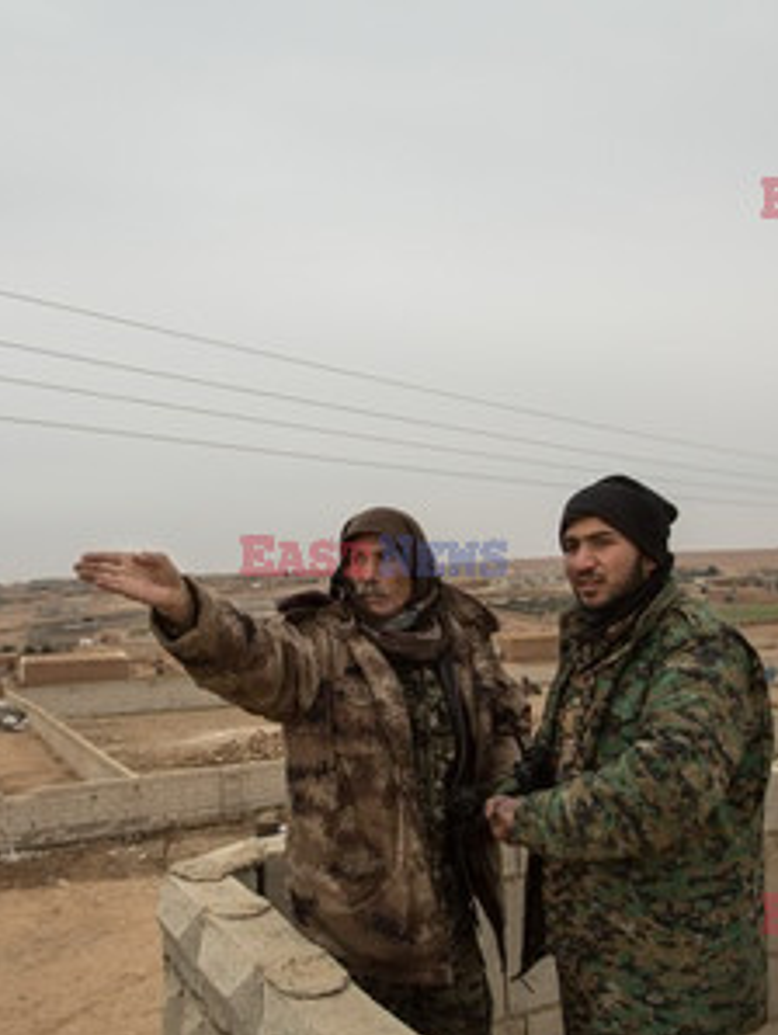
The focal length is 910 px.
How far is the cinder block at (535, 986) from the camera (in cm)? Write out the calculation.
Edge pixels: (546, 959), (546, 1007)
Physical size ~ 20.6 cm
Apparent size = 1007 - 959 = 48 px
Distance from the camera = focal length * physical size / apparent size = 910 * 20.6 / 48 = 390.5 cm
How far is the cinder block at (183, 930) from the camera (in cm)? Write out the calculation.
Edge pixels: (178, 878), (182, 972)
Physical size ~ 31.7 cm
Apparent size = sqrt((182 - 178)**2 + (972 - 878)**2) = 94 px
Distance from the camera = focal length * physical size / apparent size = 910 * 31.7 / 94 = 306.9 cm
